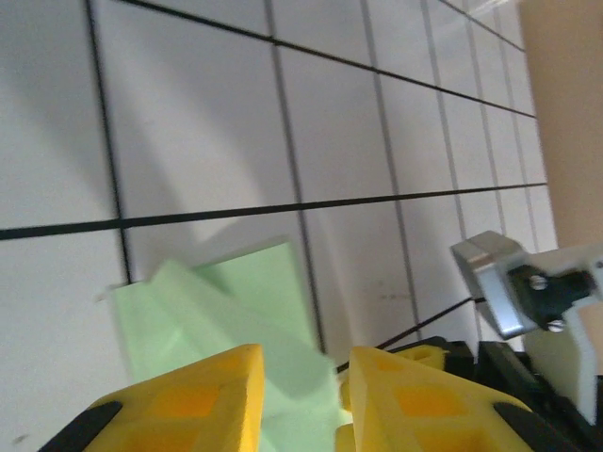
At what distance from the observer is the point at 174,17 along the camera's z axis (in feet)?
0.59

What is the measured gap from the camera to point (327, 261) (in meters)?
0.23

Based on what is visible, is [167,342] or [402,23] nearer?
[167,342]

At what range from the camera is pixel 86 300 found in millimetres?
141

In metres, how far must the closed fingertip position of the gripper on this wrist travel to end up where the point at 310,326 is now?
0.12

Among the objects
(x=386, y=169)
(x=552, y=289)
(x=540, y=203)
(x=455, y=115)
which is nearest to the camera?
(x=552, y=289)

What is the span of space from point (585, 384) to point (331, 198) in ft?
0.51

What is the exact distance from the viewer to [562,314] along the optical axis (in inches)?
5.91

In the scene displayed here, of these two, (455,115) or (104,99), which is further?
(455,115)

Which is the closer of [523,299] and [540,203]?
[523,299]

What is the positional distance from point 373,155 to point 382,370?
216 millimetres

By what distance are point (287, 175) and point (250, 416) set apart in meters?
0.16

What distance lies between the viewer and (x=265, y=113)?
0.21 metres

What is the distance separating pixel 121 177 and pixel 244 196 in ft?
0.20

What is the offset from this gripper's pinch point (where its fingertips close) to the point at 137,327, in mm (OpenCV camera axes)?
(-68, 6, 58)

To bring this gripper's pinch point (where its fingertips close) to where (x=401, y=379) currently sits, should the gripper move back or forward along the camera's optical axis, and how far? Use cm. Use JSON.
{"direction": "back", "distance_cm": 2.1}

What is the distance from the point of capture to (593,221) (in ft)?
1.82

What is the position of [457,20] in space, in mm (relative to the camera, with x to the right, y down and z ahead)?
(172, -227, 403)

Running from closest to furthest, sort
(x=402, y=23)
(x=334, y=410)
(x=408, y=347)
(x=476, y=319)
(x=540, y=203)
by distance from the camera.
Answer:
(x=334, y=410) < (x=408, y=347) < (x=402, y=23) < (x=476, y=319) < (x=540, y=203)

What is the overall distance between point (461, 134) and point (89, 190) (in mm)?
345

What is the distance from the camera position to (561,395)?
16.3 cm

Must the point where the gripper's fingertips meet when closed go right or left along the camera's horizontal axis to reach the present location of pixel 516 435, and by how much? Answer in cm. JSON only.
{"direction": "right", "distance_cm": 3.1}

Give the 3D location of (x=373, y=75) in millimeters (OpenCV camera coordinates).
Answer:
(56, -117, 284)

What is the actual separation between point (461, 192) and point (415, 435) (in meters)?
0.34

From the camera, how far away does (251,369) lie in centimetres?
7.7

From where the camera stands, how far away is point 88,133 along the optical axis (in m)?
0.15

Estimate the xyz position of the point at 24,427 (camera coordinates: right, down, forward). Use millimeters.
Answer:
(-93, 67, 125)
